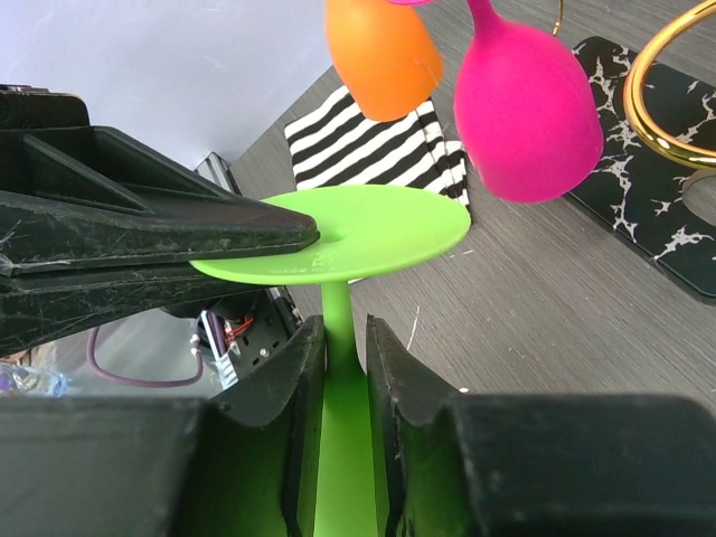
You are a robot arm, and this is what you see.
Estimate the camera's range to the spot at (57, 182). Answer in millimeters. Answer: The spot at (57, 182) sits about 116 millimeters away.
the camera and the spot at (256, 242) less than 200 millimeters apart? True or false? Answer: true
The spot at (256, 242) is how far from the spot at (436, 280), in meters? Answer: Roughly 0.366 meters in a straight line.
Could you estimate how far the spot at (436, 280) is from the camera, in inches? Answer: I'd estimate 17.9 inches.
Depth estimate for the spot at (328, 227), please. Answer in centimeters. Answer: The depth is 11.9 centimeters.
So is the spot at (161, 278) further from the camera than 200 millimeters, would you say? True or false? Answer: false
